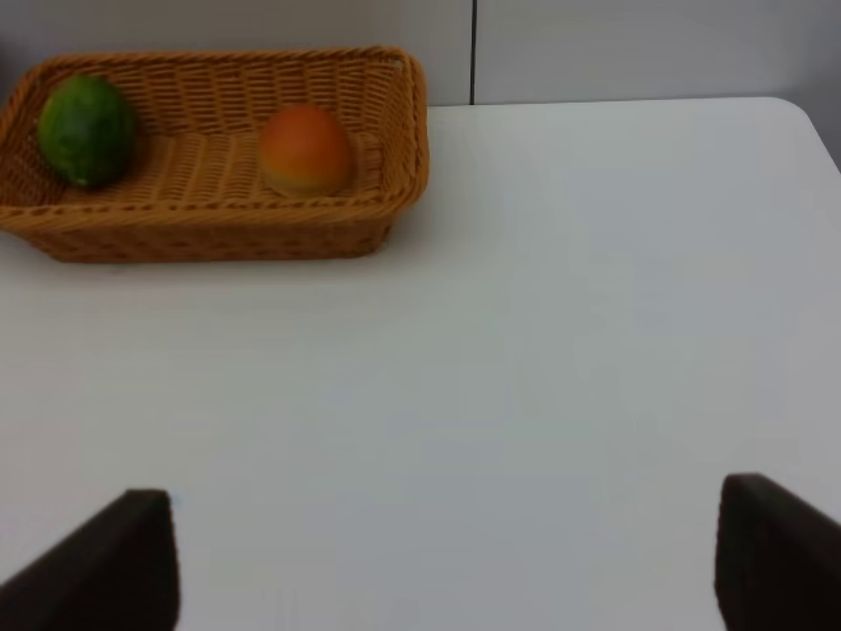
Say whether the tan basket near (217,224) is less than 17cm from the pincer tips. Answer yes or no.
No
